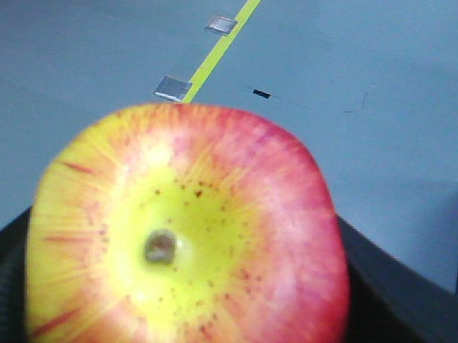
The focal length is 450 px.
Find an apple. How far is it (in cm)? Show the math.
Pixel: (183, 232)
Endpoints: (30, 226), (338, 226)
Apparent span = 338 - 30 = 308 px
Real span ≈ 6.4 cm
Depth = focal length · real span / apparent span = 450 · 6.4 / 308 = 9.4 cm
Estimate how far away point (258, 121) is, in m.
0.10
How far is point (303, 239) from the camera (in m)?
0.09
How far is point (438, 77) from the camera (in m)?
1.74
